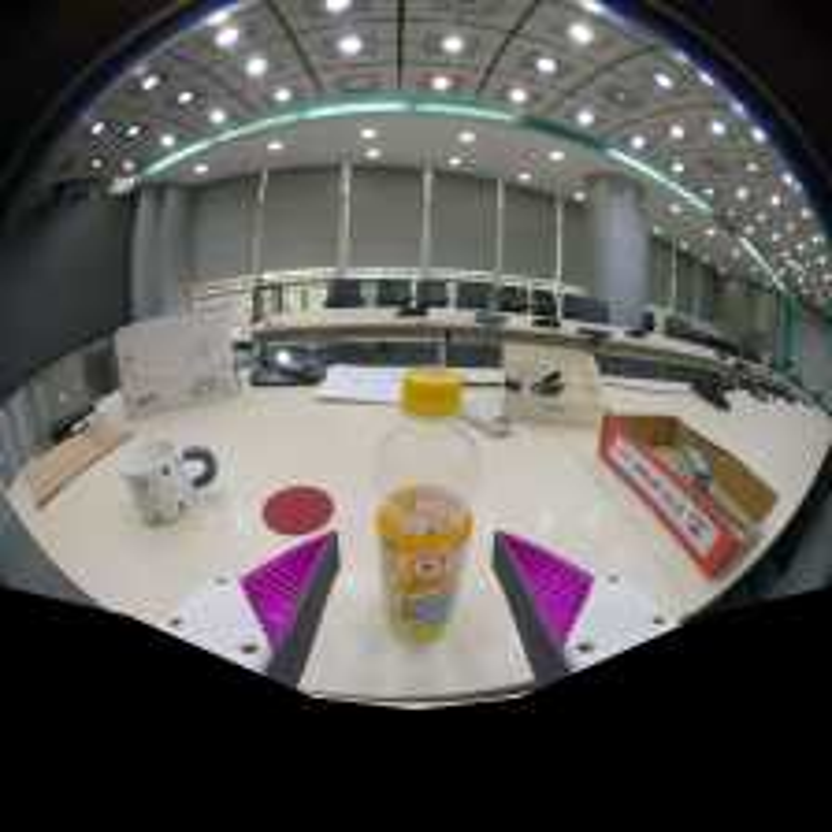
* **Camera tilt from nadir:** 66 degrees
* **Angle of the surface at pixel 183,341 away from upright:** 1 degree
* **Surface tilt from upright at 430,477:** 27 degrees
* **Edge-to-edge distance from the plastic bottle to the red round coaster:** 154 millimetres
